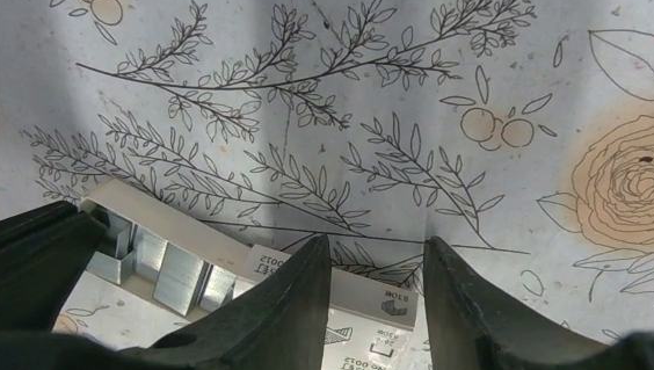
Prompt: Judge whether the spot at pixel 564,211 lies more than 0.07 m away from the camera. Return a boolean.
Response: True

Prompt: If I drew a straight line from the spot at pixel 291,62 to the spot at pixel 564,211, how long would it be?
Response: roughly 0.085 m

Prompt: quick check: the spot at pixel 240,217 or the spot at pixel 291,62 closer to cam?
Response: The spot at pixel 291,62 is closer.

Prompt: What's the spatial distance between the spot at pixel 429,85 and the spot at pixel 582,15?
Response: Estimated: 0.039 m.

